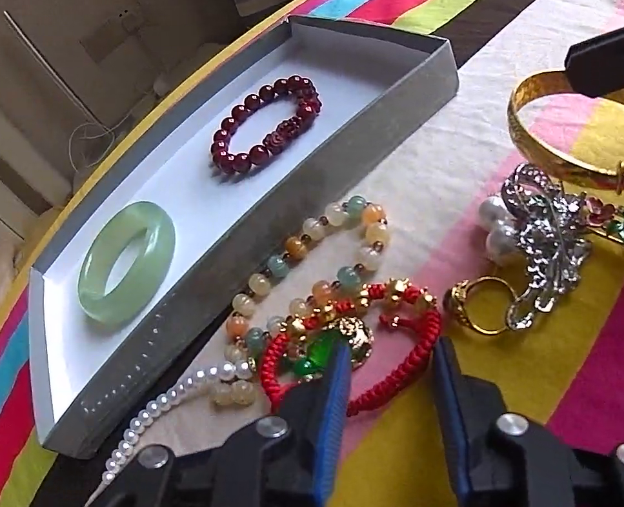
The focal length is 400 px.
Are the camera and pixel (262, 387) separated by more than 200 mm?

no

Figure out the depth difference between pixel (599, 401) and the closer pixel (477, 506)

~31 mm

How much distance separates the camera from pixel (410, 48)?

~193 mm

Which is closer to where the photo was taken from, pixel (225, 76) or pixel (352, 202)?

pixel (352, 202)

Are the camera and pixel (400, 504) separated by more than 60 mm?

yes

